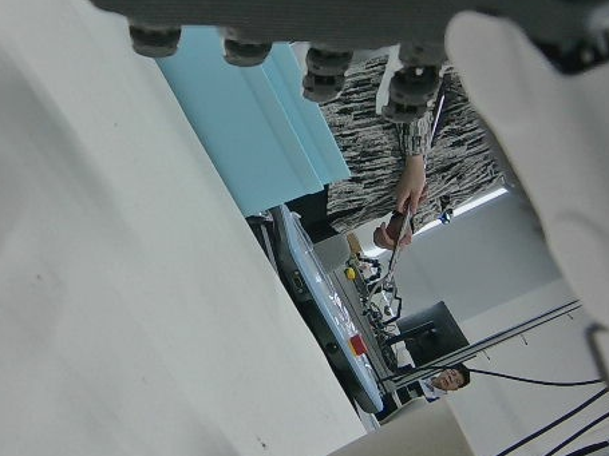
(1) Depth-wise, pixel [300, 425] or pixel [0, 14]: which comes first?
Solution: pixel [0, 14]
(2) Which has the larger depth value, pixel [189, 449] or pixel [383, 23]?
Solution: pixel [189, 449]
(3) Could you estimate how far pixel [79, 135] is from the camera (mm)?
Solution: 282 millimetres
